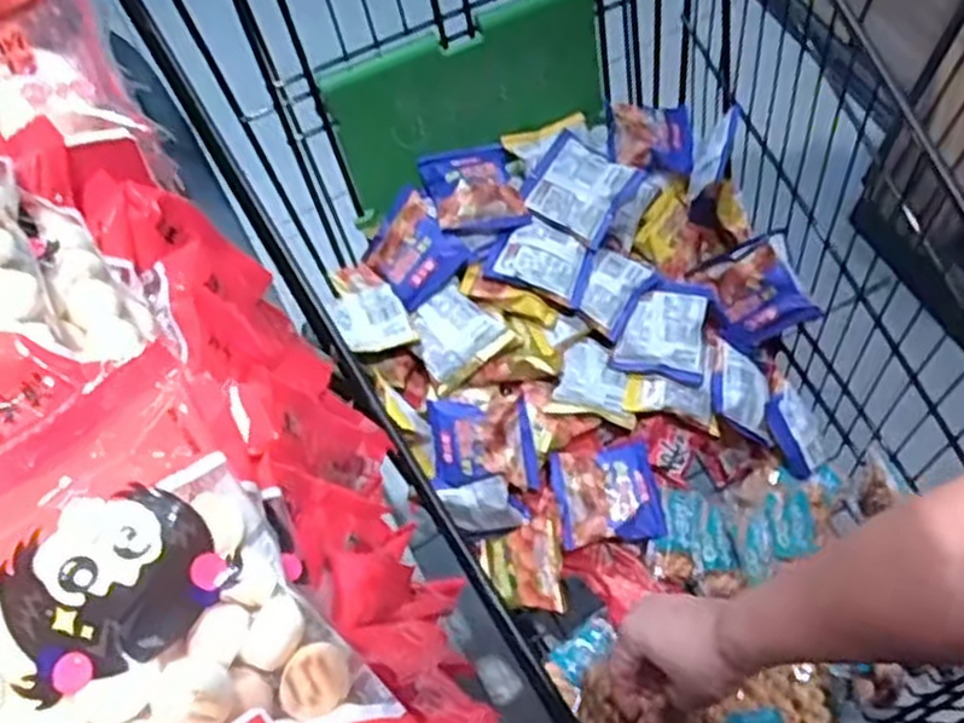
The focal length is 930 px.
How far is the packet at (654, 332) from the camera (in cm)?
83.0
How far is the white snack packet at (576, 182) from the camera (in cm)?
83.2
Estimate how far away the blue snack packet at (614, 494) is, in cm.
80.3
